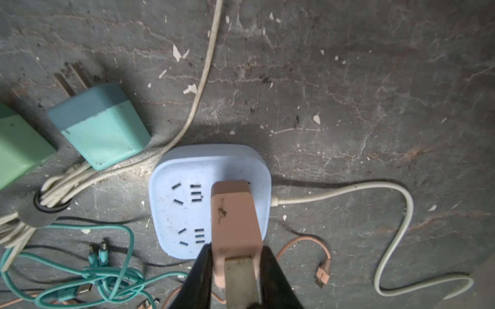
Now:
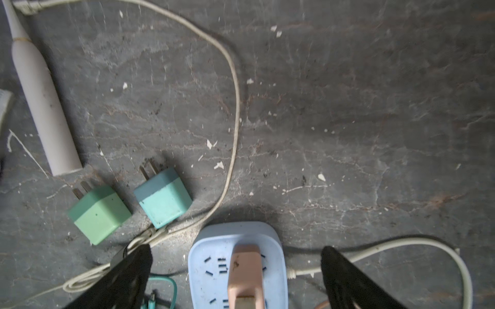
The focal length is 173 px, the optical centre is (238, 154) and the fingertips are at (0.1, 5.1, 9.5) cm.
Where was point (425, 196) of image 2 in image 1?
[405, 147]
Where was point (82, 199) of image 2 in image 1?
out of view
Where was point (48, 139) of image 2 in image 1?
out of view
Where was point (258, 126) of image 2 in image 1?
[253, 35]
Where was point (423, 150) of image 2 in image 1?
[423, 99]
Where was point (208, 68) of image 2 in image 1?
out of view
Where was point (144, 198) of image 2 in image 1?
[70, 125]
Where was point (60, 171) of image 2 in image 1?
out of view
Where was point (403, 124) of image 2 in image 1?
[418, 65]
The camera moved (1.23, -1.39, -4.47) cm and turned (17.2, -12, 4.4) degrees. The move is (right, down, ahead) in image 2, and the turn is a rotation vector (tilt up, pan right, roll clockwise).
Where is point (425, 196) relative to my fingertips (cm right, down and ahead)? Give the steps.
Same point in image 1: (405, 147)
Lens distortion: small
Corrected for the turn = (405, 147) rotated by (-17.2, 12, -4.4) degrees = (501, 187)
Disparity in x = 501 - 425 = 76 px
Pixels from centre = 501 - 238 = 263 px
Depth = (focal length * move right - pixels from centre * move ahead) / disparity = (173 * 1.23 - 263 * (-4.47)) / 76 = (212.79 - (-1175.61)) / 76 = 1388.4 / 76 = 18.3 cm
Right of the camera: about 19.8 cm
Down from the camera: about 4.1 cm
From the fingertips = (right, down, depth) - fingertips = (19.8, 4.1, 18.3) - (0.1, 5.1, 9.5) = (19.7, -1.0, 8.8) cm
Between the fingers? no
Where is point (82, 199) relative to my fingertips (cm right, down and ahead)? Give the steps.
Same point in image 1: out of view, so can't triangulate
Depth by eye: about 17.9 cm
Right of the camera: about -16.1 cm
Down from the camera: about 4.3 cm
From the fingertips = (right, down, depth) - fingertips = (-16.1, 4.3, 17.9) - (0.1, 5.1, 9.5) = (-16.2, -0.8, 8.4) cm
Between the fingers? no
